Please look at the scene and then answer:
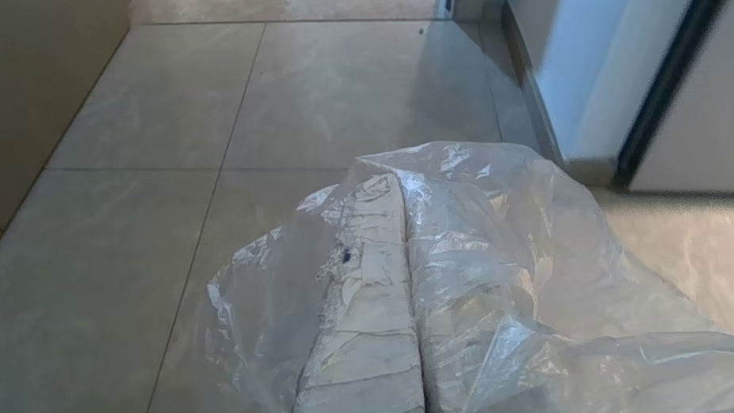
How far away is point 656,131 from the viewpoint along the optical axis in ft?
2.967

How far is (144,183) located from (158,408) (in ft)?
1.648

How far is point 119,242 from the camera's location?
969 millimetres

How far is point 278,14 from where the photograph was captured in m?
1.530

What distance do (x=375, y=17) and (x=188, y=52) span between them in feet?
1.776

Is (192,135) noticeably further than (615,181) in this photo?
Yes

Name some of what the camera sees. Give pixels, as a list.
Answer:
- trash bag (559, 293)

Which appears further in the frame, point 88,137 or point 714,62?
point 88,137

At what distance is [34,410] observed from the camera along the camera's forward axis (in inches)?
29.72

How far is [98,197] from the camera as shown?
3.450 ft

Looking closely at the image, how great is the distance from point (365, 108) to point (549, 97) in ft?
1.350

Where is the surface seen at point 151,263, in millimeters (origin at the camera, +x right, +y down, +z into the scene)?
(-403, 106, 936)

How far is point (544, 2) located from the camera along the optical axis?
113.4 cm

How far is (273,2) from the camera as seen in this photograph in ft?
5.193

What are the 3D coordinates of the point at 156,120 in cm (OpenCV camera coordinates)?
(-50.7, -20.5, 121.6)

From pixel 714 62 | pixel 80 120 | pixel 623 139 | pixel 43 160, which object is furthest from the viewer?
pixel 80 120

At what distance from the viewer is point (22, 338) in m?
0.838

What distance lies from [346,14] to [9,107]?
908mm
